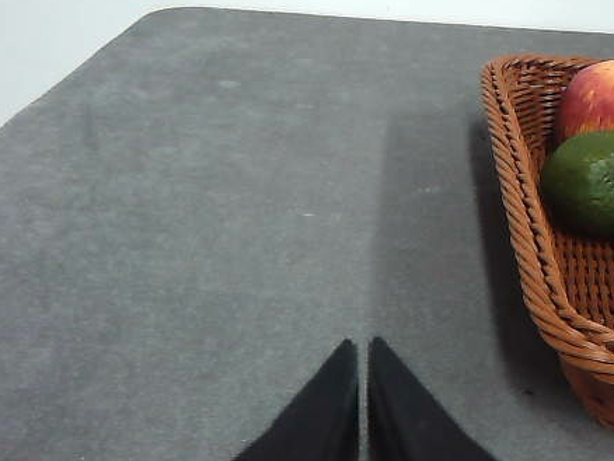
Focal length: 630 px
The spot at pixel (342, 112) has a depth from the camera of 49 centimeters.
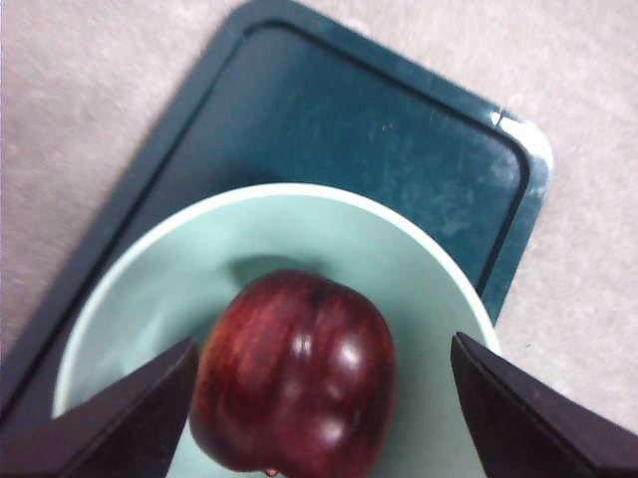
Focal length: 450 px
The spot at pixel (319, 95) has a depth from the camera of 21 centimeters.
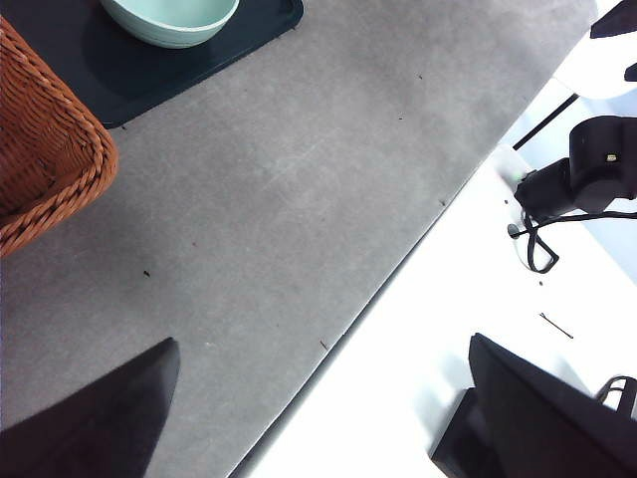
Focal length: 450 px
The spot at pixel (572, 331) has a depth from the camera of 54 centimeters.
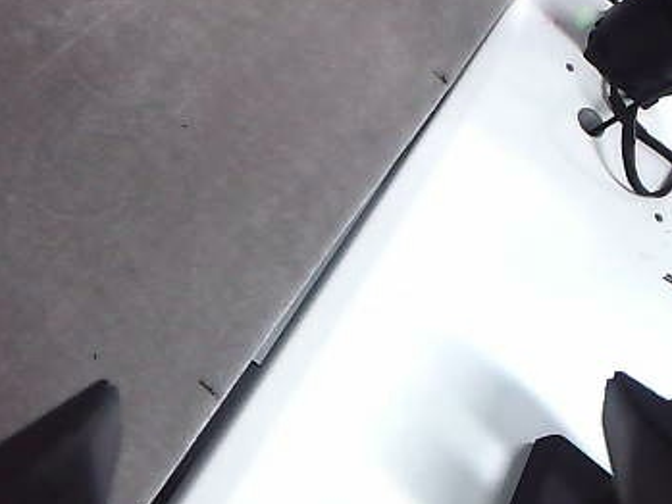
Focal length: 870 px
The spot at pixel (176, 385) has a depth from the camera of 35 centimeters.
